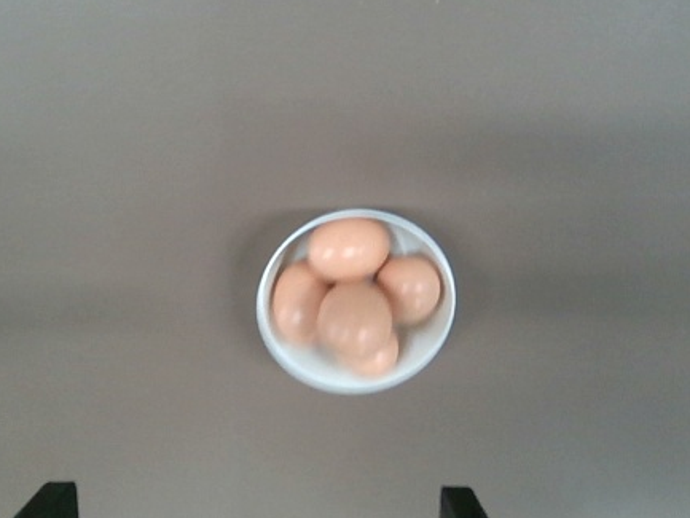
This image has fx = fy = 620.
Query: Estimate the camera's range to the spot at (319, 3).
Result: 0.356 m
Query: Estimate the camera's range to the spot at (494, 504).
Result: 0.492 m
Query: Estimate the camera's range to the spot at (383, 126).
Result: 0.383 m
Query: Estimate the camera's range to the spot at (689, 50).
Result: 0.379 m
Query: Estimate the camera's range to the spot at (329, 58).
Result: 0.367 m
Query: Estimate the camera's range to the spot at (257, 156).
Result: 0.385 m
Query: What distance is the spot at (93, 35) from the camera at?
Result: 0.354 m
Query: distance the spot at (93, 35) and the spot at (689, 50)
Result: 0.351 m
